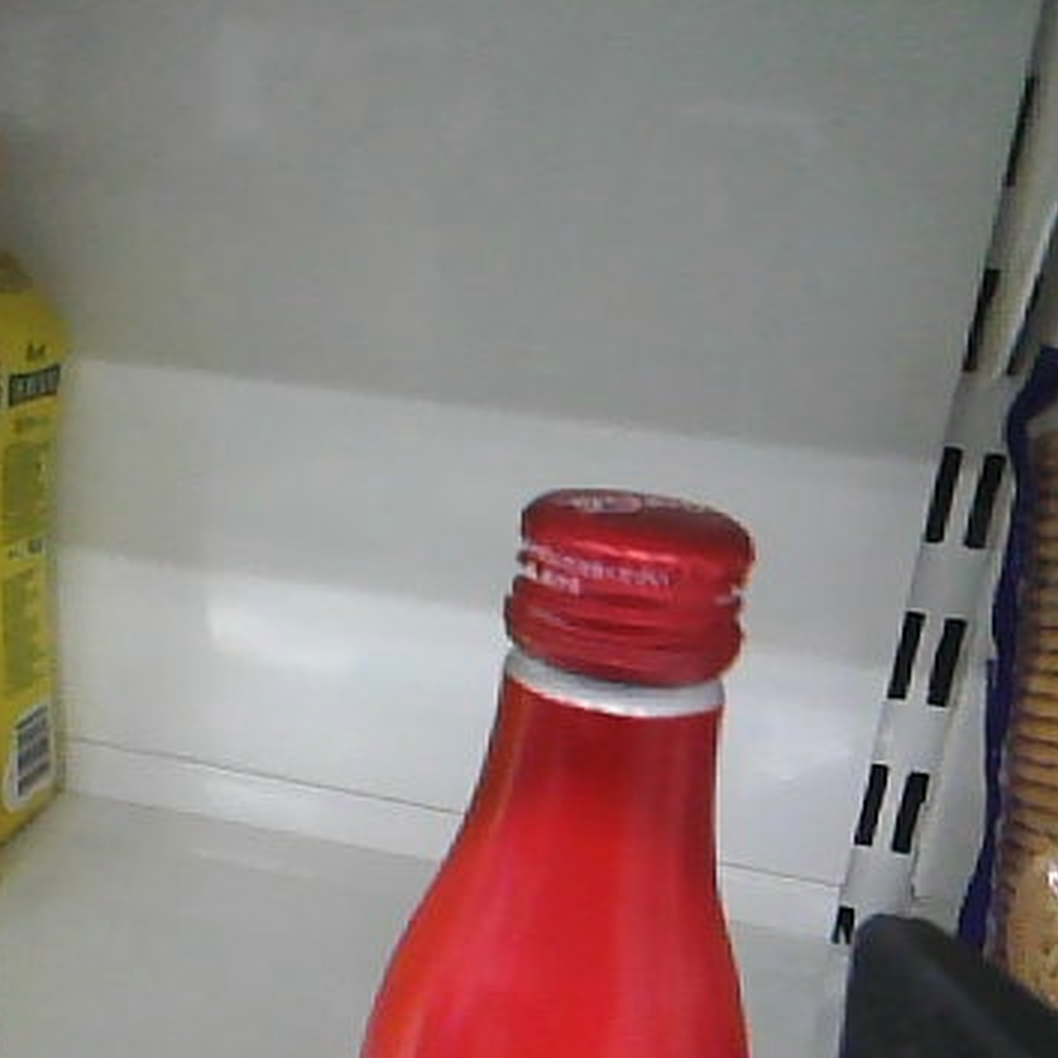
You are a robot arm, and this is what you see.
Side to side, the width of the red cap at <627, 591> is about 0.024 metres.
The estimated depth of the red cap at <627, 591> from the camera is 0.165 metres.
